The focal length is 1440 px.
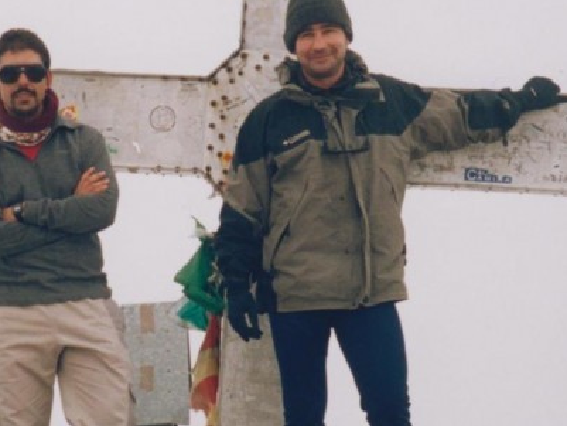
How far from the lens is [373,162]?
6250 millimetres

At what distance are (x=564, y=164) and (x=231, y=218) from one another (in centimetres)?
176

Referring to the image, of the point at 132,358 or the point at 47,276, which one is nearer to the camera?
the point at 47,276

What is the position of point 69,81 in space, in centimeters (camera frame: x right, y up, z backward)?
(-104, 64, -697)

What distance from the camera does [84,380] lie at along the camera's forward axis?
6.20 m

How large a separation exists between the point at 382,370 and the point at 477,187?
132 centimetres

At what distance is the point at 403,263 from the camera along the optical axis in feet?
20.3

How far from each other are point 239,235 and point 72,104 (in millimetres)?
1248

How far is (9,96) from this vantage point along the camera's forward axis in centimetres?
624

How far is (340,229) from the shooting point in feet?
20.2

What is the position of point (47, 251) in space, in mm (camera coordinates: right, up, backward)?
(-1022, -165, -6200)

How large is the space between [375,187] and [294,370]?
853mm

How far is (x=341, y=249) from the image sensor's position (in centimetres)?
612

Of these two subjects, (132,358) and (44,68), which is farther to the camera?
(132,358)

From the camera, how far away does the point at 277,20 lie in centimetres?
704

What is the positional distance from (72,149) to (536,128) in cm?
224

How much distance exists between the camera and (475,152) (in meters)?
6.94

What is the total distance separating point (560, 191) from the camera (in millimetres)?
7031

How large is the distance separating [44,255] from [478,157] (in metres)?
2.15

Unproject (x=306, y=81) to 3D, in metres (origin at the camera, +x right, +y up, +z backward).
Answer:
(0.10, 0.58, -6.40)

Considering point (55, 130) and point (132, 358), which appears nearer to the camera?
point (55, 130)
